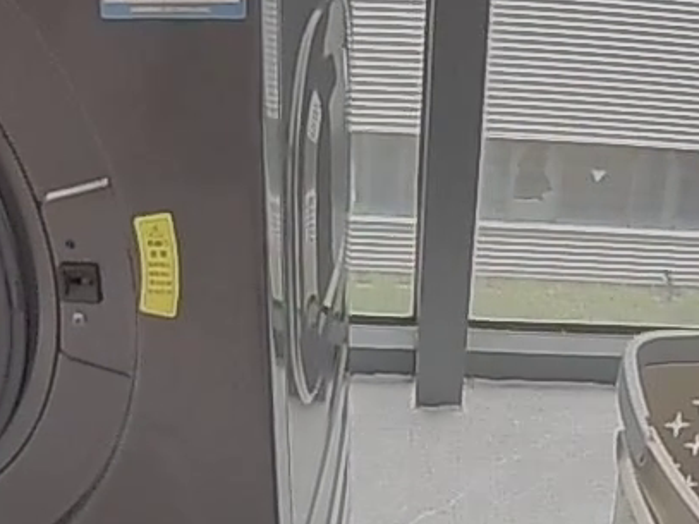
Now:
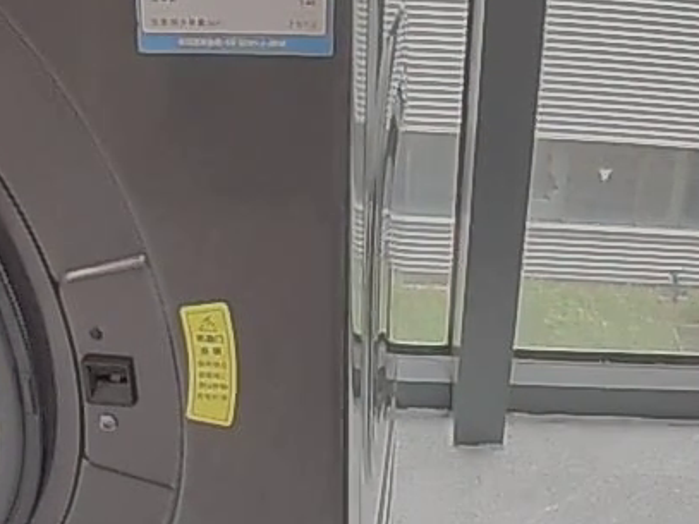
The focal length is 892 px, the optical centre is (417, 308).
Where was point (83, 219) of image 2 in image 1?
[60, 151]
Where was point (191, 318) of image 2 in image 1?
[143, 227]
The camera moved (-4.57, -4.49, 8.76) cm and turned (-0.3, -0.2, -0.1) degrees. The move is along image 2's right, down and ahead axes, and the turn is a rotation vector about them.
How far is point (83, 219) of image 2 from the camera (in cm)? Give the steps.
In image 1: (60, 151)
Lens distortion: too large to triangulate
Estimated depth ~ 32.6 cm
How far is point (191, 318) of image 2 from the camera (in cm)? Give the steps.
In image 1: (143, 227)
Lens distortion: small
Without the rotation = (143, 227) rotated by (0.3, 0.2, 0.1) degrees = (146, 222)
Parallax in y = 222 - 318 = -96 px
Pixels from centre = 222 - 308 = -86 px
Depth = (focal length * move down - pixels from centre * move ahead) / parallax = (892 * (-4.49) - (-86) * 8.76) / (-96) = (-4005.08 - (-753.36)) / (-96) = -3251.72 / (-96) = 33.9 cm
